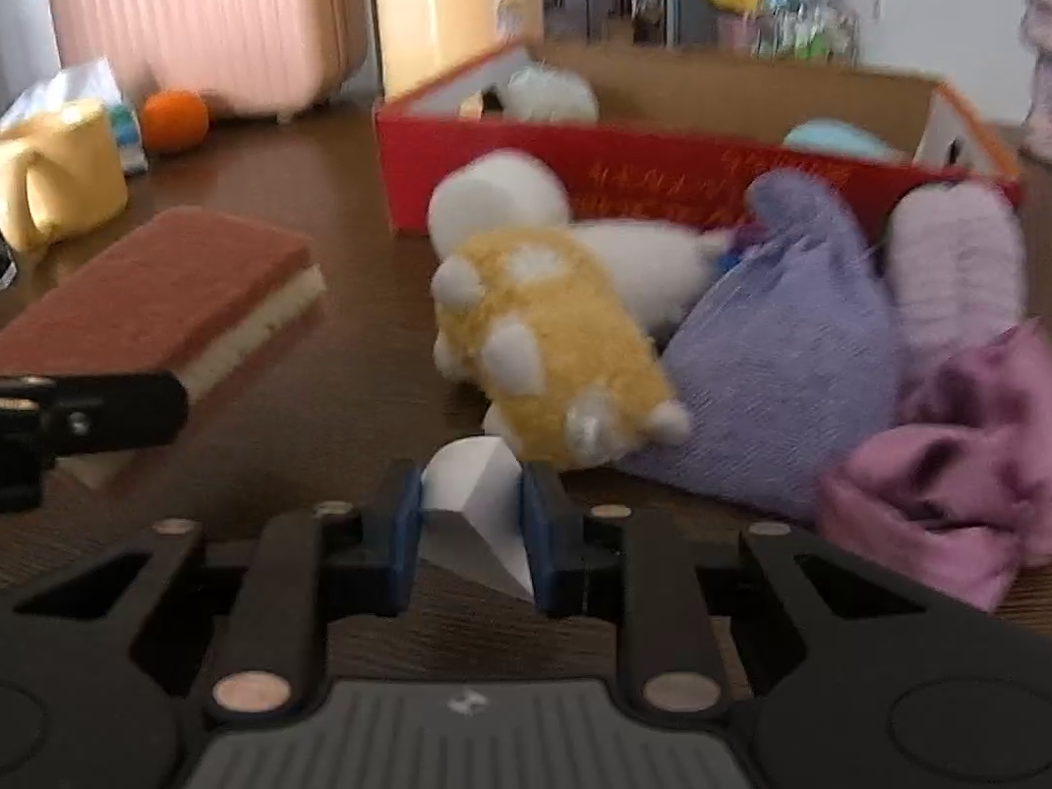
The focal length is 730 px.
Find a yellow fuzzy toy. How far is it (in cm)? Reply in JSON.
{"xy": [531, 316], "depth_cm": 22.2}
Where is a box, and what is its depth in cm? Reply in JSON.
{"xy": [663, 157], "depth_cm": 32.4}
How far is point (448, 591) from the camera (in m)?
0.195
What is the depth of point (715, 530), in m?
0.205
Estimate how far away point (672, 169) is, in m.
0.325
